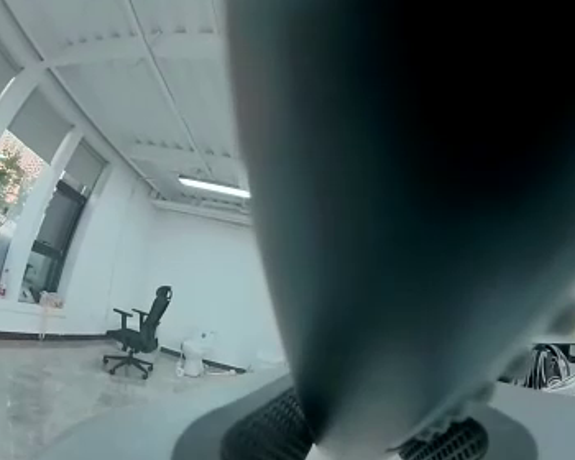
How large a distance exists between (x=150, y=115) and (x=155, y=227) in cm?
240.1

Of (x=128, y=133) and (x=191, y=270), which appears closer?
(x=128, y=133)

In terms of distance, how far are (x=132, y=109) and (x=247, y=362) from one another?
3916 millimetres

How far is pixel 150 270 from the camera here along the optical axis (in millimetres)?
4383

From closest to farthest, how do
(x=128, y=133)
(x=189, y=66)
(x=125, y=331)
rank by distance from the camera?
(x=189, y=66), (x=125, y=331), (x=128, y=133)

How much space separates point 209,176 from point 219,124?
1.061 m

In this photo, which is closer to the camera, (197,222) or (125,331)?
(125,331)

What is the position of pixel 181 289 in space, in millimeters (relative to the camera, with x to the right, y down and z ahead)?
(-1871, 1018, 4249)

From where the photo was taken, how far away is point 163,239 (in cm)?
457.6

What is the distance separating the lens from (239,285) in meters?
4.228

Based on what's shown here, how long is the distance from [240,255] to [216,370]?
1.951m

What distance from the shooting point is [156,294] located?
2932 mm

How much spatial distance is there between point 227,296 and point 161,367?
150.3 centimetres

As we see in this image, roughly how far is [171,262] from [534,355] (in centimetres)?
504.8

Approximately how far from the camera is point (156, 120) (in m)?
2.897

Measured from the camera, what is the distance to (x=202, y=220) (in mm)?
4665

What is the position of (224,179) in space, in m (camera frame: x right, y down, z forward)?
(-0.984, -0.770, 3.864)

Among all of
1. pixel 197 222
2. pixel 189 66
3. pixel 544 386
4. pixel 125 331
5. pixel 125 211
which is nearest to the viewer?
pixel 544 386

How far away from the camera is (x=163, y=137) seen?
3226 millimetres

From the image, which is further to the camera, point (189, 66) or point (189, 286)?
point (189, 286)

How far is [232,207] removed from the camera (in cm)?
438.9

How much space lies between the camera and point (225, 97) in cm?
230.5

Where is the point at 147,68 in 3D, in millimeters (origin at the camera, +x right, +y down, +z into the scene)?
(-1402, -1529, 2096)
